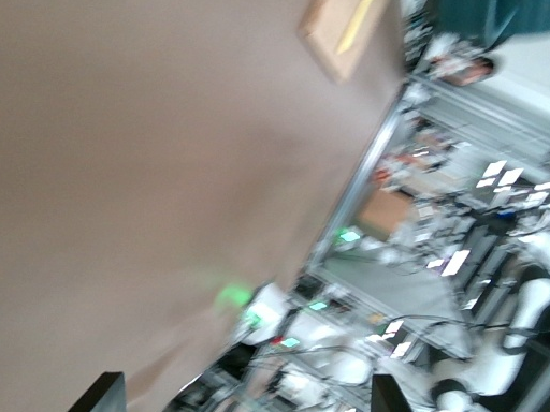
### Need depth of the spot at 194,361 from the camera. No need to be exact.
Around 110cm.

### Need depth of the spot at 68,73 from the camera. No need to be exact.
Around 31cm.

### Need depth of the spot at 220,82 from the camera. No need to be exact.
Around 50cm.

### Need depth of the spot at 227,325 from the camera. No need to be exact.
Around 123cm.

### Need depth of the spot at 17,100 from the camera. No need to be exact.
Around 28cm.

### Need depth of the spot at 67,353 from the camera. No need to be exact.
Around 50cm.

